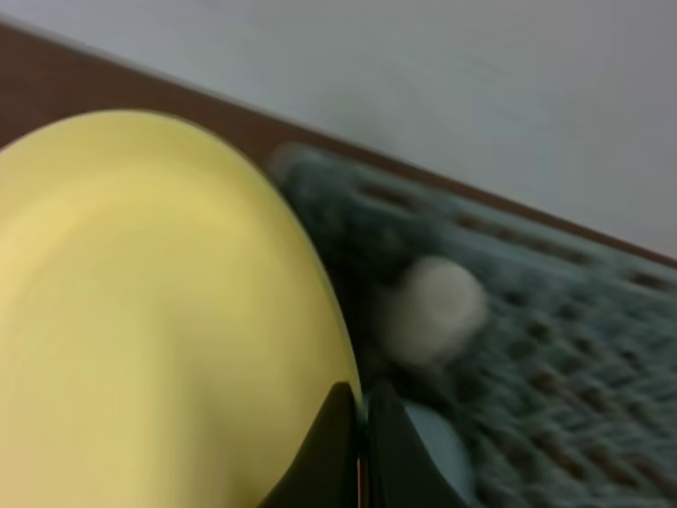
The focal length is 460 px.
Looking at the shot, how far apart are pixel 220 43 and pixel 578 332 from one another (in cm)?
48.3

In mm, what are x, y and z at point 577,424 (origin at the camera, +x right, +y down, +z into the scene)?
(225, 160, 422)

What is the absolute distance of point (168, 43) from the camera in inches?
19.54

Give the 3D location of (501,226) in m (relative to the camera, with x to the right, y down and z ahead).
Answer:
(0.151, -0.025, 0.418)

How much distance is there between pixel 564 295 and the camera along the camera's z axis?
1.578ft

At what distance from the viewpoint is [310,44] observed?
460mm

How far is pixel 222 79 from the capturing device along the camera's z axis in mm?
520

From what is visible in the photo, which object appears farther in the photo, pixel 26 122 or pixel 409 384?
pixel 26 122

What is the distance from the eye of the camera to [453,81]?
1.497ft

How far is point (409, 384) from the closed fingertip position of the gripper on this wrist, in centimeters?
32.5

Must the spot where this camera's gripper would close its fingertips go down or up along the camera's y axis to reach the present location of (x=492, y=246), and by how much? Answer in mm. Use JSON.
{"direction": "up", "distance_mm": 42}

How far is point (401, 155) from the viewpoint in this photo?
21.71 inches

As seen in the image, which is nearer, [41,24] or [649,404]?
[649,404]

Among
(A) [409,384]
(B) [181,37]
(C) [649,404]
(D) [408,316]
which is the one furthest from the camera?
(B) [181,37]

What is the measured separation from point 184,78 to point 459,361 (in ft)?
1.423

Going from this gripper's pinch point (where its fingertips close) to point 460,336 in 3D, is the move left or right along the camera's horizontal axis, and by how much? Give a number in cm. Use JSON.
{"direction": "right", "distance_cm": 9.1}

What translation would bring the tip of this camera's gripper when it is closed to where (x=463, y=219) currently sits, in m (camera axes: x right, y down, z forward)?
(0.114, -0.067, 0.330)

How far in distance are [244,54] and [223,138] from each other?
0.306 feet

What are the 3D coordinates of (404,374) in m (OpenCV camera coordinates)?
(0.059, 0.108, 0.407)

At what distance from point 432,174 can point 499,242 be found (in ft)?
0.513

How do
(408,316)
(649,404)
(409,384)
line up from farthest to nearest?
(649,404)
(409,384)
(408,316)

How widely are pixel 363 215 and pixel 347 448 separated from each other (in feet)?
1.228

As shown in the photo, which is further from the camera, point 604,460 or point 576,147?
point 576,147

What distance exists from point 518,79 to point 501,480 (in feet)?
1.208

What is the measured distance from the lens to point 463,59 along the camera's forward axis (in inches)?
17.18

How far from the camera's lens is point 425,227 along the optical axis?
0.442m

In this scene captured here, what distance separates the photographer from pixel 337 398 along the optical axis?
0.272 feet
